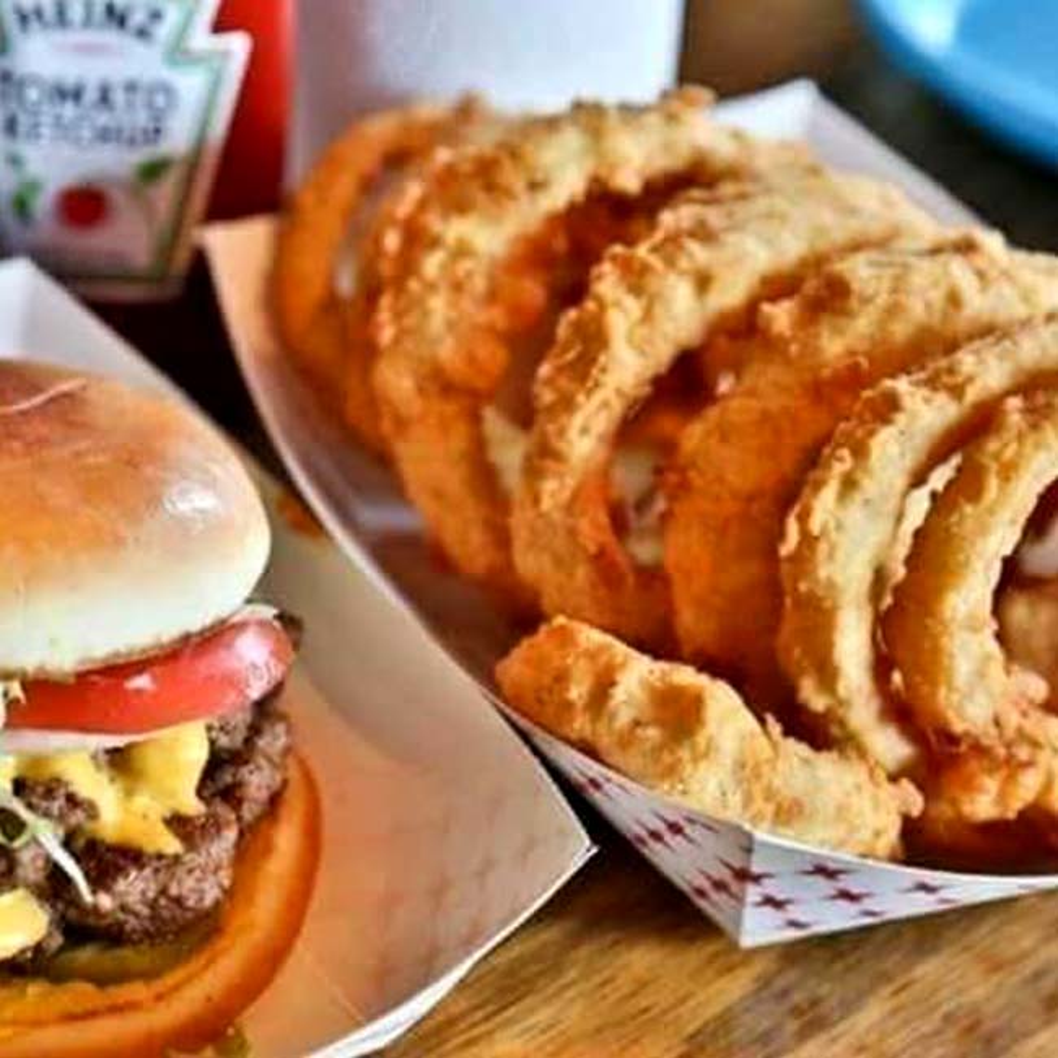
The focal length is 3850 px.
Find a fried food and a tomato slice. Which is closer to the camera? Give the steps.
Fried food: pixel (477, 310), depth ≈ 72.8 cm
Tomato slice: pixel (163, 684), depth ≈ 63.4 cm
Compare the depths: 63.4 < 72.8
Closer: tomato slice
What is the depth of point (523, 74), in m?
0.82
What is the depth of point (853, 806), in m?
0.64
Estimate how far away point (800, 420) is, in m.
0.68
